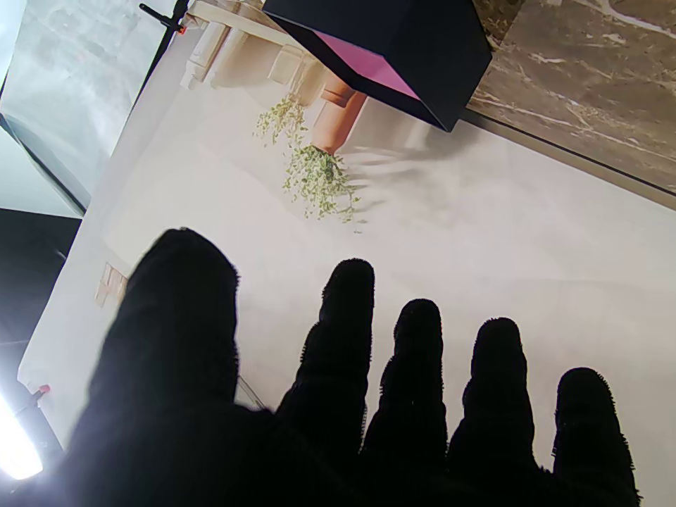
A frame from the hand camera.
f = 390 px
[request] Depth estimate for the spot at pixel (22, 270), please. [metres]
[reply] 3.001 m from the camera.
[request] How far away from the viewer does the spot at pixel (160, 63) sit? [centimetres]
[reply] 113.0 cm, roughly.
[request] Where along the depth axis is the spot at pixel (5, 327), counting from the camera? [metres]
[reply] 2.833 m from the camera.
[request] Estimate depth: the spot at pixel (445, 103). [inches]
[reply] The spot at pixel (445, 103) sits about 12.0 in away.
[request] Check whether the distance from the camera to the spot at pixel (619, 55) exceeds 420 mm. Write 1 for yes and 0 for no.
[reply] 0
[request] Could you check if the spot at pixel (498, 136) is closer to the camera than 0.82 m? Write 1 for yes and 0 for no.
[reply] 1
